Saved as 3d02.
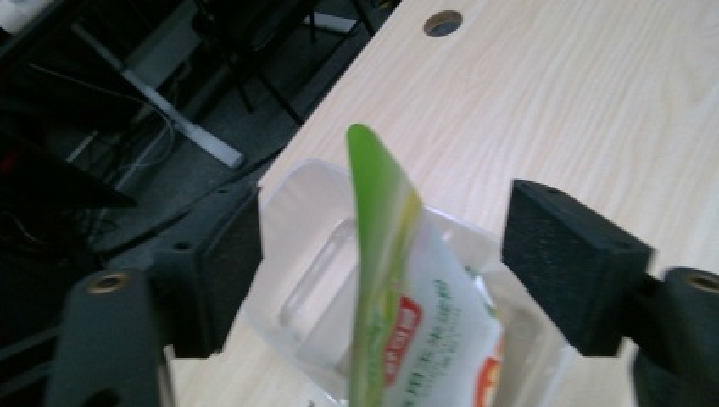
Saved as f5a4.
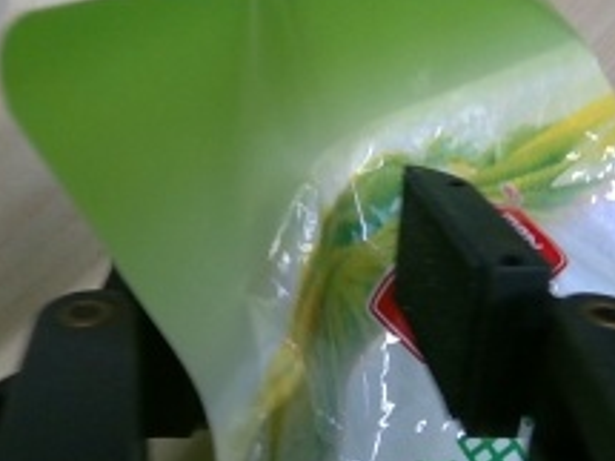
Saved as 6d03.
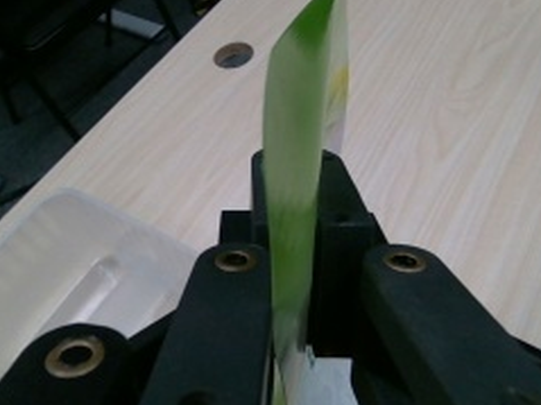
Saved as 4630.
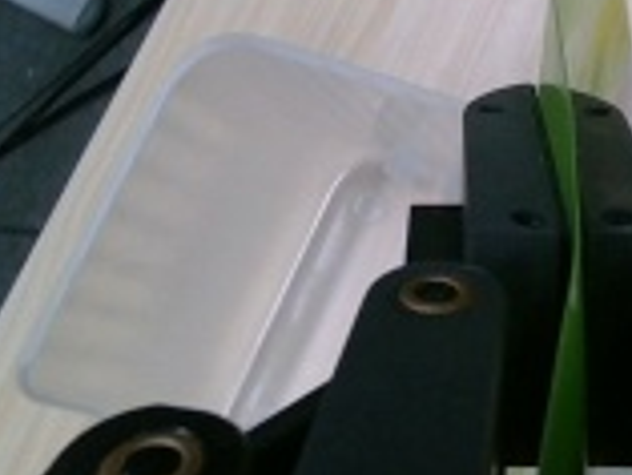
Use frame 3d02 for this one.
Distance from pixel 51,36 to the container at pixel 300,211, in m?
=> Between the container at pixel 300,211 and pixel 51,36, the distance is 0.806 meters.
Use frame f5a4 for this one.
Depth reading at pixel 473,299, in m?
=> Pixel 473,299 is at a depth of 0.078 meters.
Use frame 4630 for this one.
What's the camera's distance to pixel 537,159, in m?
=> The camera sees pixel 537,159 at a depth of 0.099 meters.
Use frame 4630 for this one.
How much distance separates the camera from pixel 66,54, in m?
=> Seen from the camera, pixel 66,54 lies at a depth of 1.457 meters.
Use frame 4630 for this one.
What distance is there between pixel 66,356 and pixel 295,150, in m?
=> The vector from pixel 66,356 to pixel 295,150 has a length of 0.102 meters.
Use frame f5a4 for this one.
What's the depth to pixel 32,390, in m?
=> In camera coordinates, pixel 32,390 has a depth of 0.061 meters.
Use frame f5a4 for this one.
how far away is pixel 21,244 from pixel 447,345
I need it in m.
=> The segment joining pixel 447,345 and pixel 21,244 has a length of 0.086 meters.
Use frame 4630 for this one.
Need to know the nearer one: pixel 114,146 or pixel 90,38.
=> In the comparison between pixel 114,146 and pixel 90,38, the closer to the camera is pixel 114,146.
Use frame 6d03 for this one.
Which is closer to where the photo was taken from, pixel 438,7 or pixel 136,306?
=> Between pixel 438,7 and pixel 136,306, the one that comes first in depth is pixel 136,306.
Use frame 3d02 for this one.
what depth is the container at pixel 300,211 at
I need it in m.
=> From the lens, the container at pixel 300,211 is about 0.341 meters away.
